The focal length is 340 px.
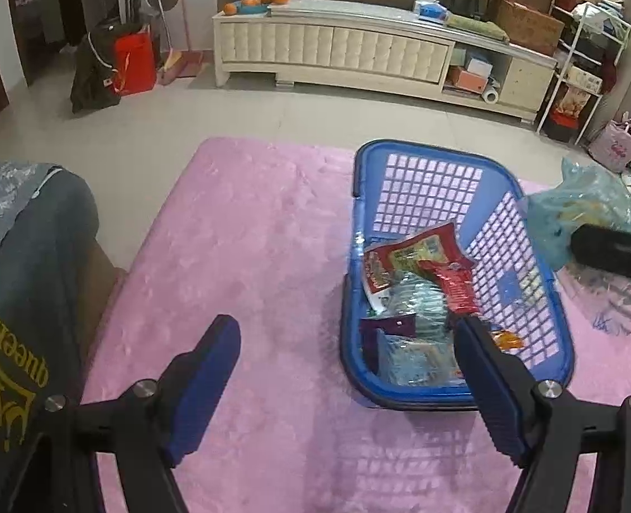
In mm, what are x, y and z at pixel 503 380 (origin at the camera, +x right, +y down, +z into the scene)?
(48, 34, 76)

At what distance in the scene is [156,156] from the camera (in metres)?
1.193

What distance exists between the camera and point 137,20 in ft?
4.409

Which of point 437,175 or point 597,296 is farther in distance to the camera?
point 437,175

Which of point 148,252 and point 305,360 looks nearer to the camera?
point 305,360

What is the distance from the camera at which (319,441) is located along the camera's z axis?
27.5 cm

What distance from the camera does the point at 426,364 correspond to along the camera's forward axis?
0.269m

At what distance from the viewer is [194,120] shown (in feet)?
4.405

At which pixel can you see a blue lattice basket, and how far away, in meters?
(535, 288), 0.254 meters

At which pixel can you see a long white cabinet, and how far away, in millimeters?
[373,42], 1307 millimeters

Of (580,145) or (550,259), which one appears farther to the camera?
(580,145)

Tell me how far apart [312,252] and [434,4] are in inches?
58.99

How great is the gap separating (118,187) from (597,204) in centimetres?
131.8

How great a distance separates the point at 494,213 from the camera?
1.127 feet

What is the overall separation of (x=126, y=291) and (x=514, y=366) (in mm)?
386

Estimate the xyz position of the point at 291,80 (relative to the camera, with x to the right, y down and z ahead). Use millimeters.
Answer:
(-129, -848, 1506)

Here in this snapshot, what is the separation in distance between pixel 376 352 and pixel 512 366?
214 mm

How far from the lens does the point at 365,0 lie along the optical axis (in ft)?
4.660

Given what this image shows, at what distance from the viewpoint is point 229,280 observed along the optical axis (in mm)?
374
